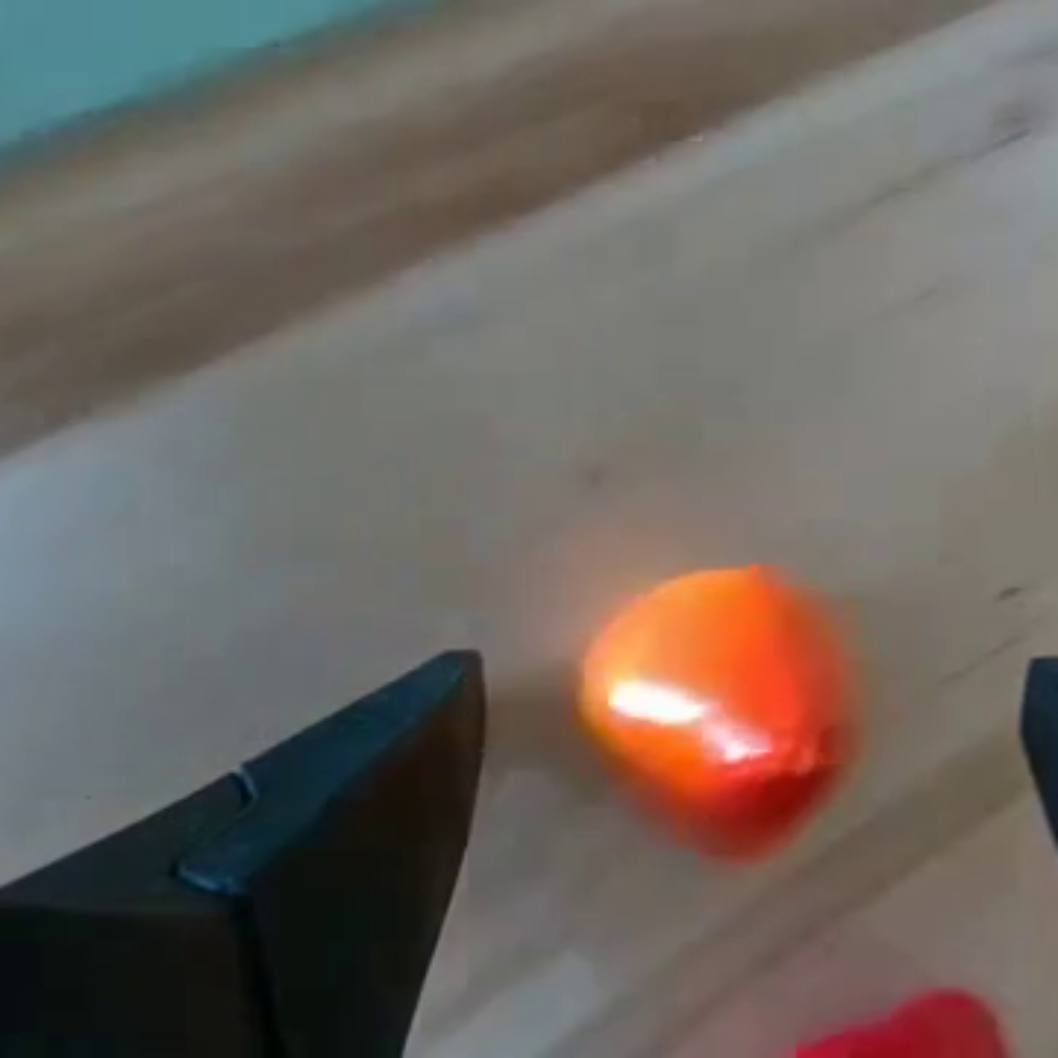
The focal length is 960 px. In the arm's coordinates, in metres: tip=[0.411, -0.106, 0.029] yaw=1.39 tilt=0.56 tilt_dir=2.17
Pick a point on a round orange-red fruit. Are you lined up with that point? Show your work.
Round orange-red fruit: pixel (718, 677)
Where the gripper would land: (749, 703)
Gap right in the image: about -0.007 m
Gap up in the image: about 0.005 m
Image right, in the arm's axes = (cos(yaw), sin(yaw)) = (cos(1.39), sin(1.39)) = (0.180, 0.984)
Image up, in the arm's axes = (-sin(yaw), cos(yaw)) = (-0.984, 0.180)
Move = gap right * image right + gap up * image up = -0.007 * (0.180, 0.984) + 0.005 * (-0.984, 0.180) = (-0.006, -0.006) m
New position = tip + move = (0.411, -0.106) + (-0.006, -0.006) = (0.405, -0.112) m
Distance to move = sqrt((-0.006)^2 + (-0.006)^2) = 0.008 m
Lined up (within 0.02 m)? 0.008 < 0.02, so yes
